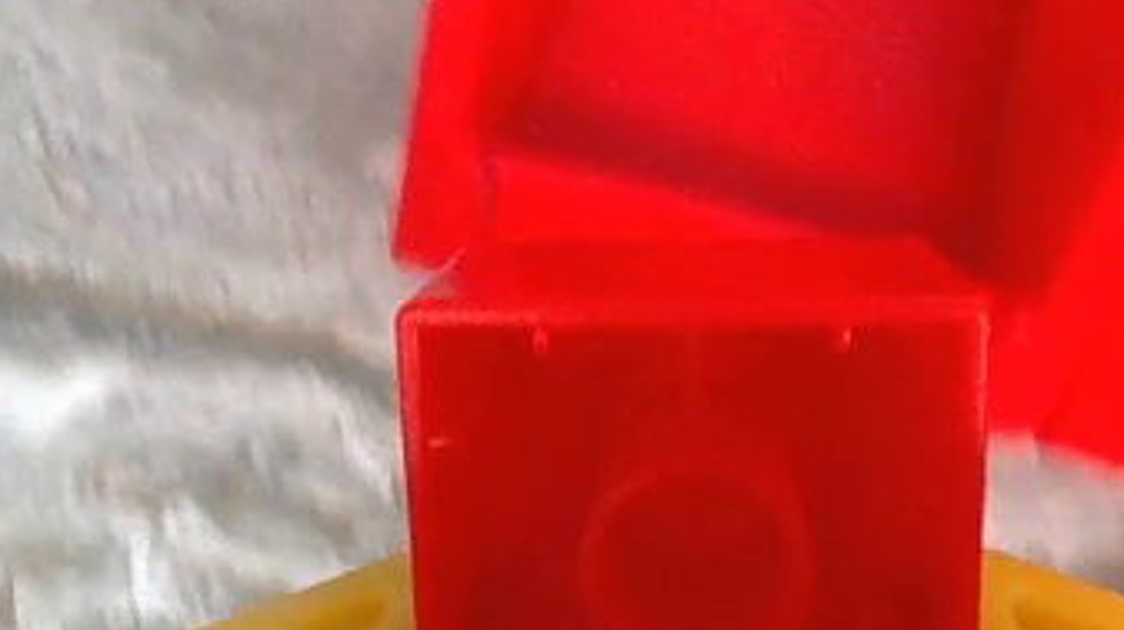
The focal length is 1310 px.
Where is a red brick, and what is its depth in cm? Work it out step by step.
Location: (692, 575)
Opposite edges: (415, 595), (978, 595)
Apparent span = 978 − 415 = 563 px
True span ≈ 2.9 cm
Distance from the camera = focal length × true span ÷ apparent span = 1310 × 2.9 ÷ 563 = 6.7 cm
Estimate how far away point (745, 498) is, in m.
0.065
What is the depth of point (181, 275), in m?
0.255
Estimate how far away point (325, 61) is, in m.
0.273
